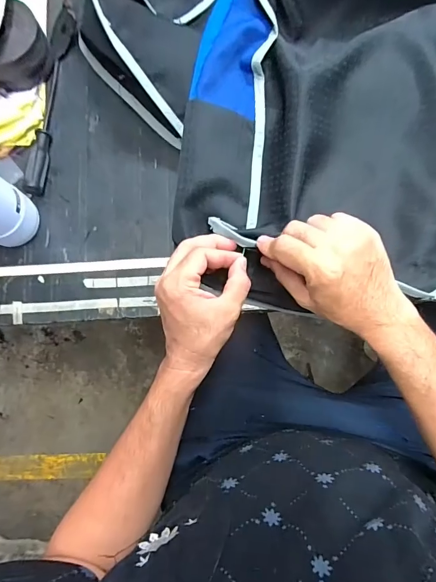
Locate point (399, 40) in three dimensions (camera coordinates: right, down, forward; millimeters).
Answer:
(205, -273, 432)

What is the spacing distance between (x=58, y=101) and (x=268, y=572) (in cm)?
62.8

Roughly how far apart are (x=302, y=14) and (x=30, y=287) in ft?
1.545

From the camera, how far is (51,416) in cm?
123.5

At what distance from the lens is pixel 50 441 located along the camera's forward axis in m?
1.215

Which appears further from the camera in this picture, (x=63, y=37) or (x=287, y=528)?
(x=63, y=37)

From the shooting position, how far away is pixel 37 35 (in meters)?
0.541

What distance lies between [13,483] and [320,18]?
1.487 m

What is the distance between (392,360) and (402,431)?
18.7 centimetres

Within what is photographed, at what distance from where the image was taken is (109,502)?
341mm

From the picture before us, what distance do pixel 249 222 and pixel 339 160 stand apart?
123 millimetres

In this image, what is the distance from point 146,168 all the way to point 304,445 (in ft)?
1.365

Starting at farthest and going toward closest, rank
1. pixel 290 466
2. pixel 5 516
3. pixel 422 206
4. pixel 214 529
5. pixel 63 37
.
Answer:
pixel 5 516
pixel 63 37
pixel 422 206
pixel 290 466
pixel 214 529

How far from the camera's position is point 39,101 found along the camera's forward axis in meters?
0.569

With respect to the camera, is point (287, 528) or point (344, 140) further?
point (344, 140)

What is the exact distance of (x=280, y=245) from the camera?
1.105ft

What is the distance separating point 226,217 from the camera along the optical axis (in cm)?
43.5

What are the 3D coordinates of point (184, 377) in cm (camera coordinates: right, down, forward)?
(-3.3, 9.2, 36.5)

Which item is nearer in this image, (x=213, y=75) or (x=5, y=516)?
(x=213, y=75)

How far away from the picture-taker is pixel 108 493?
34.6 cm

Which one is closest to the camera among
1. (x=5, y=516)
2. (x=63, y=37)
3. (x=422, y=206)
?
(x=422, y=206)

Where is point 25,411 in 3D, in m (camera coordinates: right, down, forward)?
(-0.659, 0.429, 1.258)

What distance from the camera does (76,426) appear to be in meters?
1.208
